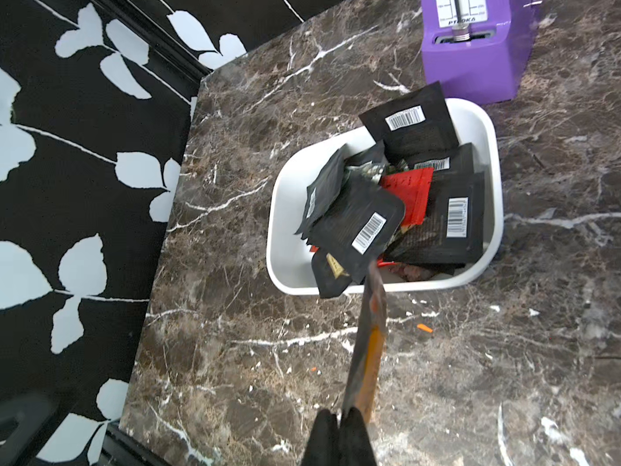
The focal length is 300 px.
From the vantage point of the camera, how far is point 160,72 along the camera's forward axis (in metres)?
0.693

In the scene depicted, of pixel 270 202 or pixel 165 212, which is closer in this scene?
pixel 270 202

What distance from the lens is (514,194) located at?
0.271 metres

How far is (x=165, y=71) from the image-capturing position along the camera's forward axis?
2.301ft

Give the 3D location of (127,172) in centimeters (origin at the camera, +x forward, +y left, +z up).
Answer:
(63.2, 36.3, 11.0)

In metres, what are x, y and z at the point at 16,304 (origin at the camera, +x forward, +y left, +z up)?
(0.503, 0.462, -0.107)

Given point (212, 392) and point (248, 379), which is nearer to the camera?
point (248, 379)

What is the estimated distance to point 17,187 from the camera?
514 mm

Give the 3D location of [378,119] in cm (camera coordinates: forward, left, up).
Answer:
(29.8, -6.9, 10.5)

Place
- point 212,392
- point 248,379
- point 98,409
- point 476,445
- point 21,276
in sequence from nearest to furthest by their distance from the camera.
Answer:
point 476,445, point 248,379, point 212,392, point 21,276, point 98,409

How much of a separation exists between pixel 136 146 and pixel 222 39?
272mm

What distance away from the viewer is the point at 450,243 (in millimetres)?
252

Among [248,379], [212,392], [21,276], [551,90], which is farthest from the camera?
[21,276]

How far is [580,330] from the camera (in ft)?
0.708

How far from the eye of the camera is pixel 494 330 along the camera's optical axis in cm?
25.0

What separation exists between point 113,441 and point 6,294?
11.54 inches

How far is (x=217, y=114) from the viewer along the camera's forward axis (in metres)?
0.645

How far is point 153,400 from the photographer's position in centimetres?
51.5

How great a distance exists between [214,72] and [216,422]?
25.71 inches

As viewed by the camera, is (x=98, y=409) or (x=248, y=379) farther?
(x=98, y=409)

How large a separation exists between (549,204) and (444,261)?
0.107 m

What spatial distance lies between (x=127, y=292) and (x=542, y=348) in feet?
2.227

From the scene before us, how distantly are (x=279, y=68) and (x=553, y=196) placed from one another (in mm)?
474
